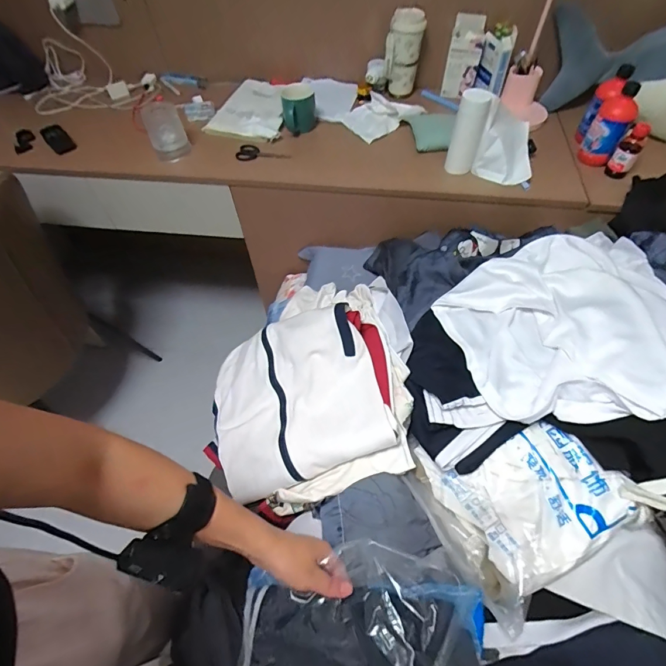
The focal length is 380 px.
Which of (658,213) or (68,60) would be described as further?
(68,60)

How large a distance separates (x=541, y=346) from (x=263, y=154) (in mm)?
761

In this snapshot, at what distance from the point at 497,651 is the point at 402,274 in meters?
0.610

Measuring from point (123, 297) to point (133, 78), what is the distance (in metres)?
0.887

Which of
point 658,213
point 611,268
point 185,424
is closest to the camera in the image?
point 611,268

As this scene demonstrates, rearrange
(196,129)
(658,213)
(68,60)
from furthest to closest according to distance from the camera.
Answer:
(68,60) > (196,129) > (658,213)

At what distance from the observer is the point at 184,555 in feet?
1.196

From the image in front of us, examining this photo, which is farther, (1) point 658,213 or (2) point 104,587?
(1) point 658,213

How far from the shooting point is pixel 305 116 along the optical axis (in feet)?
3.201

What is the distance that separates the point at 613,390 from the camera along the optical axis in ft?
1.702

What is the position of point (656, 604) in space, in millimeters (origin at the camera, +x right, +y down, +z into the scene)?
(442, 371, 522)

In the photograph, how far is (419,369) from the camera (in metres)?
0.649

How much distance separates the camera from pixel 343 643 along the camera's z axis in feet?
1.407

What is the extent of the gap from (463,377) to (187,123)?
98.7 centimetres

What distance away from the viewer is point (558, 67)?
97.4cm

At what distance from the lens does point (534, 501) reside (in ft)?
1.686

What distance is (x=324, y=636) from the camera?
0.432m

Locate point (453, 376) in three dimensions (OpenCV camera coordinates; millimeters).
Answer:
(191, 68, 604)

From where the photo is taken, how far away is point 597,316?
61.6cm

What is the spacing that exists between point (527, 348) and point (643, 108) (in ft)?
2.345

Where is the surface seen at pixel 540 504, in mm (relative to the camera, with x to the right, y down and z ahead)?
(277, 229, 511)

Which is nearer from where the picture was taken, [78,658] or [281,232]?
[78,658]

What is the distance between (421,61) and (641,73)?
0.538m
